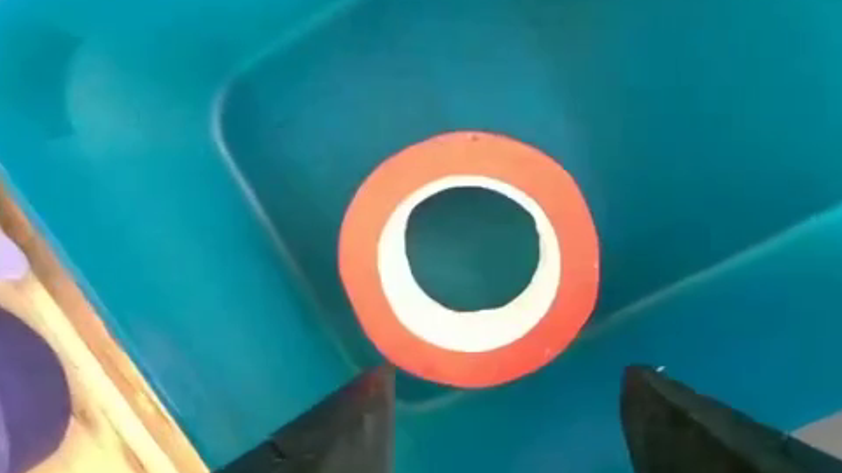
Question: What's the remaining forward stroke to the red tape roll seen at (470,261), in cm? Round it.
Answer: 6 cm

